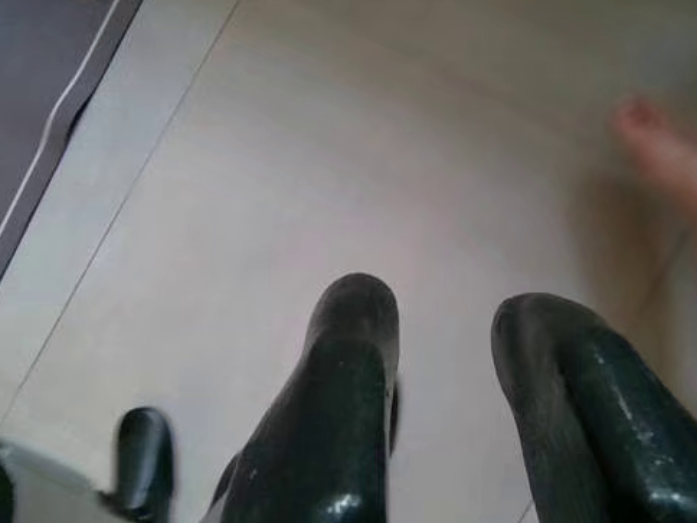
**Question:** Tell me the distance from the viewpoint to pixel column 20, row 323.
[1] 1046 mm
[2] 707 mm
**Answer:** [2]

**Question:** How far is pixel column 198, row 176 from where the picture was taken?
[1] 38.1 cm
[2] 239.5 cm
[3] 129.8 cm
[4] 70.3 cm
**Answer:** [4]

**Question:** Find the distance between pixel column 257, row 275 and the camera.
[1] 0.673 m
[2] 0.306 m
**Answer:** [1]

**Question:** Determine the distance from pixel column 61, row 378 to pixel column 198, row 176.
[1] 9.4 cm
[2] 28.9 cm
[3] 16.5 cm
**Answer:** [2]

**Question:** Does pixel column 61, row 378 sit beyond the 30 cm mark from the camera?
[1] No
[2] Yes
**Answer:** [2]

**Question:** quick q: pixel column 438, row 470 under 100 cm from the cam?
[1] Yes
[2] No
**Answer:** [1]

